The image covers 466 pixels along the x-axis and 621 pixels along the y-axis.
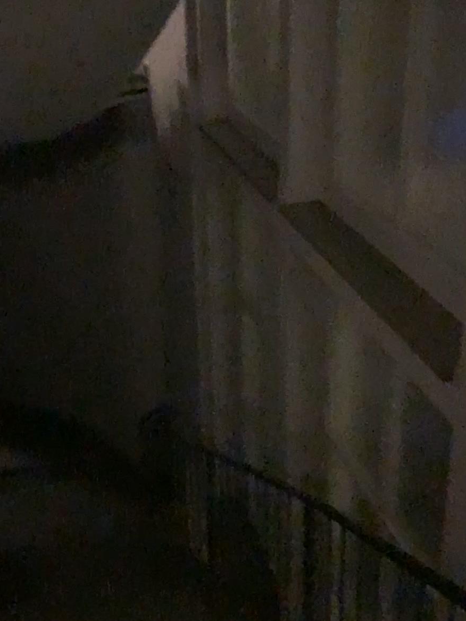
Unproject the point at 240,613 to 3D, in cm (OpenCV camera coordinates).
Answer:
(4, 156, 448)

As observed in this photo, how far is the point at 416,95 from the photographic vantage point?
9.19 feet

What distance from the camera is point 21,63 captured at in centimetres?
397

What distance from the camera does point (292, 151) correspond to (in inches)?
142

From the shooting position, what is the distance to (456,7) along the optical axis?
2.21 meters

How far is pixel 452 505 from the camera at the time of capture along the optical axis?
2.48 m

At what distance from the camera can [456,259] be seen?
2.54 metres

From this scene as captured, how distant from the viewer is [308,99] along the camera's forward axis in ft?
11.4

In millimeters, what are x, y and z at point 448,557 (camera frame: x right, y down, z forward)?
(630, 722, 2540)

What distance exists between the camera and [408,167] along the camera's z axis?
291cm

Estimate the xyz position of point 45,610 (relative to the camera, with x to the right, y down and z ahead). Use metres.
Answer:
(-1.04, 1.66, 4.84)

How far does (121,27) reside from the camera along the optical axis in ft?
12.5
